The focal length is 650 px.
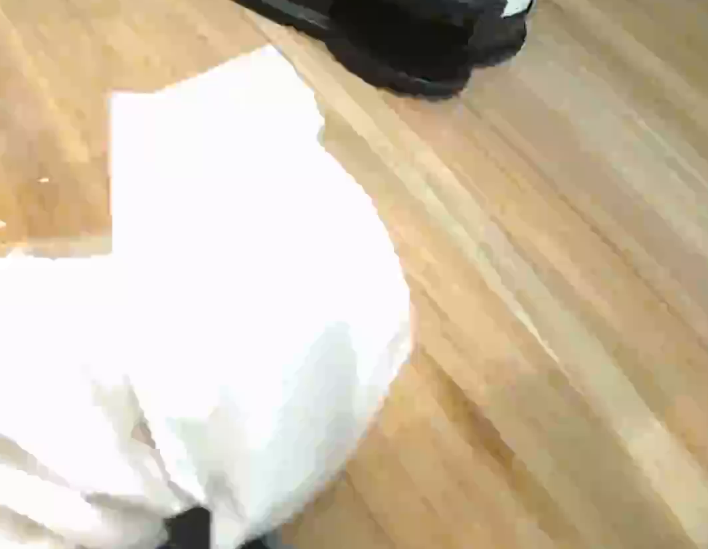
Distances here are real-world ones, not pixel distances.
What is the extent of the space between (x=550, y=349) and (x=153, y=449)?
0.113 m

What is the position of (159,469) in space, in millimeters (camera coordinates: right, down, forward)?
(-35, 36, 114)

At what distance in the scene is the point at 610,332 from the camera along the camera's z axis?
7.82 inches

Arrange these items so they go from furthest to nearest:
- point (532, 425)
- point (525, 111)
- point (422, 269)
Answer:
point (525, 111), point (422, 269), point (532, 425)

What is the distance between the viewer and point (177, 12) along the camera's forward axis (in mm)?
236

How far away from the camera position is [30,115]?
0.170m

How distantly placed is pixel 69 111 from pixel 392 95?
0.118 meters

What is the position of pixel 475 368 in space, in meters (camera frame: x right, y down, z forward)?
(0.031, 0.023, 0.166)

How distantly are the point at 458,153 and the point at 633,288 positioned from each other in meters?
0.072

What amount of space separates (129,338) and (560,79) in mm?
260

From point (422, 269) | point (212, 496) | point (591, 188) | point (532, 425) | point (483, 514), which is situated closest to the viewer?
point (212, 496)

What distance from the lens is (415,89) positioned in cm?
24.8

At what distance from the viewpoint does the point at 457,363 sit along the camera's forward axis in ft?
0.543

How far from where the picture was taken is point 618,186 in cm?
26.5

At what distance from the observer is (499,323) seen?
182mm

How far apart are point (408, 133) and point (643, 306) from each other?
0.094 meters

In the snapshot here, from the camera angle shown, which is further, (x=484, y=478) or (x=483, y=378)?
(x=483, y=378)

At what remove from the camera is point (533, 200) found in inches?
9.19

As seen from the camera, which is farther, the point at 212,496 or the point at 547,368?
the point at 547,368

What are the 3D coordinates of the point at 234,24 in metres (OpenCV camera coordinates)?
(-0.043, -0.094, 0.244)

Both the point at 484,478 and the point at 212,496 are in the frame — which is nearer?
the point at 212,496

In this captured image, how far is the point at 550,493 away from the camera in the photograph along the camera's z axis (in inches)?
5.85

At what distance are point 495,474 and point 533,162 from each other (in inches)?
5.47
